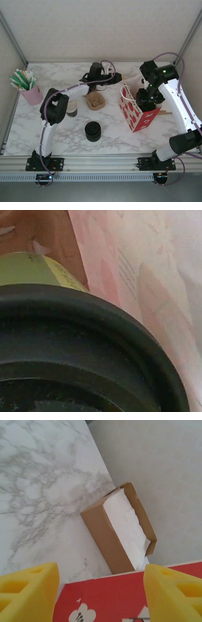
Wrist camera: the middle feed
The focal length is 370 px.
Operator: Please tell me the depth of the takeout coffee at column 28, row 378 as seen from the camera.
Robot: 0.074 meters
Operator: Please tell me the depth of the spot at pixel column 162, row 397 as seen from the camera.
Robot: 0.099 meters
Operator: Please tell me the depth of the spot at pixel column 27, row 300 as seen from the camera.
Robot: 0.081 meters
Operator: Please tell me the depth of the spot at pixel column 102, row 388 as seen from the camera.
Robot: 0.077 meters
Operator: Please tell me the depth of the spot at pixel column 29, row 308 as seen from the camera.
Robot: 0.082 meters
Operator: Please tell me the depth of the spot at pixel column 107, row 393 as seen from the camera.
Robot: 0.078 meters
